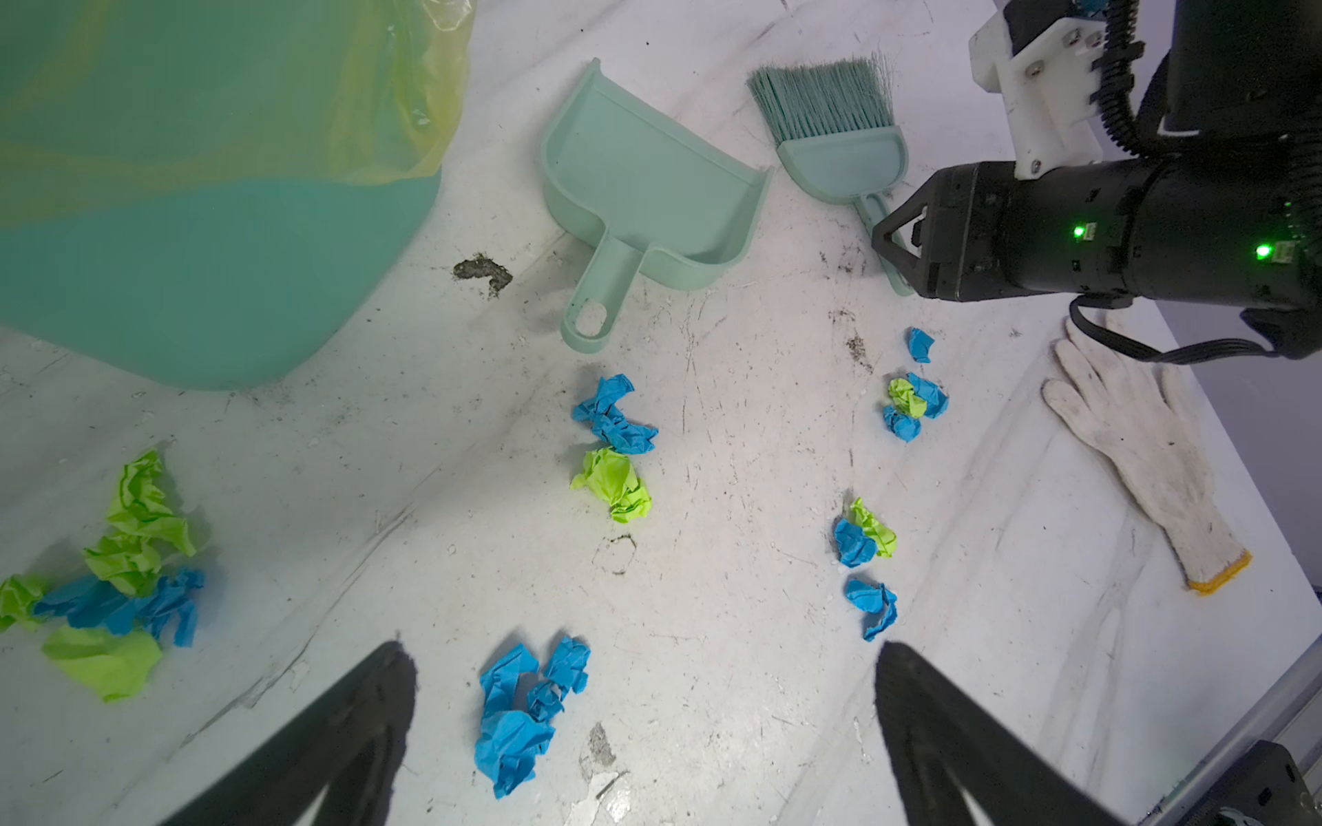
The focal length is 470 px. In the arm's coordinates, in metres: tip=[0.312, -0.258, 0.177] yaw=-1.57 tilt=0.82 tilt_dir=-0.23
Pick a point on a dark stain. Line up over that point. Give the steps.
Dark stain: at (479, 268)
Going straight down, the gripper lands at: (568, 617)
Offset right in the picture ≈ -0.062 m
Offset up in the picture ≈ 0.179 m
Picture right, in the arm's axes = (cos(yaw), sin(yaw)) = (cos(-1.57), sin(-1.57)) = (0.001, -1.000)
Picture up, in the arm's axes = (-sin(yaw), cos(yaw)) = (1.000, 0.001)
Move = offset right × picture right + offset up × picture up = -0.062 × (0.001, -1.000) + 0.179 × (1.000, 0.001) = (0.179, 0.062) m
Target = tip + move = (0.312, -0.258) + (0.179, 0.062) = (0.491, -0.196) m
Distance to move = √(0.179² + 0.062²) = 0.189 m
Lined up before the move (within 0.02 m)? 0.189 ≥ 0.02, so no
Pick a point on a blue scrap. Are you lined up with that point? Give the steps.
Blue scrap: at (617, 431)
Going straight down, the gripper lands at: (568, 617)
Offset right in the picture ≈ 0.019 m
Offset up in the picture ≈ 0.086 m
Picture right, in the arm's axes = (cos(yaw), sin(yaw)) = (cos(-1.57), sin(-1.57)) = (0.001, -1.000)
Picture up, in the arm's axes = (-sin(yaw), cos(yaw)) = (1.000, 0.001)
Move = offset right × picture right + offset up × picture up = 0.019 × (0.001, -1.000) + 0.086 × (1.000, 0.001) = (0.086, -0.019) m
Target = tip + move = (0.312, -0.258) + (0.086, -0.019) = (0.398, -0.277) m
Distance to move = √(0.086² + (-0.019)²) = 0.088 m
Lined up (within 0.02 m)? 0.088 ≥ 0.02, so no
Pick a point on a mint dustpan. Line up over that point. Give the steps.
Mint dustpan: at (644, 191)
Going straight down, the gripper lands at: (568, 617)
Offset right in the picture ≈ 0.037 m
Offset up in the picture ≈ 0.250 m
Picture right, in the arm's axes = (cos(yaw), sin(yaw)) = (cos(-1.57), sin(-1.57)) = (0.001, -1.000)
Picture up, in the arm's axes = (-sin(yaw), cos(yaw)) = (1.000, 0.001)
Move = offset right × picture right + offset up × picture up = 0.037 × (0.001, -1.000) + 0.250 × (1.000, 0.001) = (0.250, -0.037) m
Target = tip + move = (0.312, -0.258) + (0.250, -0.037) = (0.562, -0.295) m
Distance to move = √(0.250² + (-0.037)²) = 0.253 m
Lined up before the move (within 0.02 m)? 0.253 ≥ 0.02, so no
